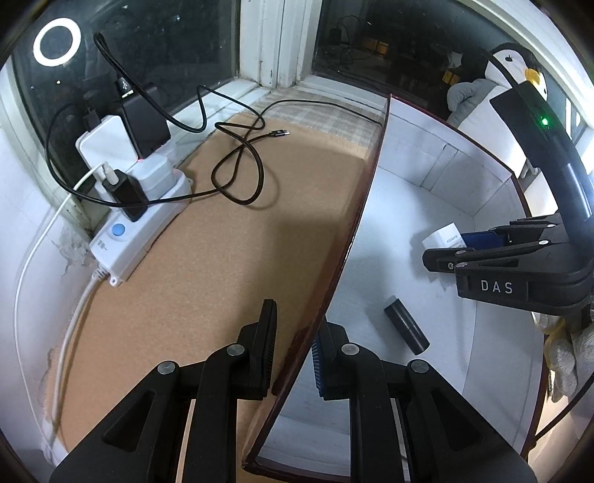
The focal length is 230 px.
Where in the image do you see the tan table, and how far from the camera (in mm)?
(223, 268), 190 mm

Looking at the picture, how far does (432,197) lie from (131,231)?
34.8 cm

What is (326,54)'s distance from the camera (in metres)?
0.34

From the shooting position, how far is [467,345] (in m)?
0.17

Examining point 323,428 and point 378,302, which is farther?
point 378,302

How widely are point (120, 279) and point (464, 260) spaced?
10.67 inches

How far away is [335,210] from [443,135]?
6.24 inches

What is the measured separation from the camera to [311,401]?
0.467 feet

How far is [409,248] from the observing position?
21.7cm

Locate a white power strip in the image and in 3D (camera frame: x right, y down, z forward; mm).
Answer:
[141,219], at (-137, -26, 174)

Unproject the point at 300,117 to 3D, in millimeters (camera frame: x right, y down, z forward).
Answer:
(12, -208, 323)

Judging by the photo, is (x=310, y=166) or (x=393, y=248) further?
(x=310, y=166)

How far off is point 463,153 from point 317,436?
31.9 centimetres

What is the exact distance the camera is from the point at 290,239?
21.0 cm

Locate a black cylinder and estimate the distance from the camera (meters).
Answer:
(407, 325), 0.164 meters

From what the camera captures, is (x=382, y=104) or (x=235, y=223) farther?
(x=382, y=104)

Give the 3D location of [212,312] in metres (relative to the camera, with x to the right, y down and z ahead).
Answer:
(-0.064, 0.051, 0.170)

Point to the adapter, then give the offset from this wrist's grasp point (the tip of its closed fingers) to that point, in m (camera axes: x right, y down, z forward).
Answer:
(444, 236), offset (0.124, -0.045, 0.028)

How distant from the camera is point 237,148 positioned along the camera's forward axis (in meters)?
0.26

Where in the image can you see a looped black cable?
(241,164)

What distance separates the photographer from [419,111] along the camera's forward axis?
0.19 meters

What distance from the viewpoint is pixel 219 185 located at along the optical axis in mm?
232
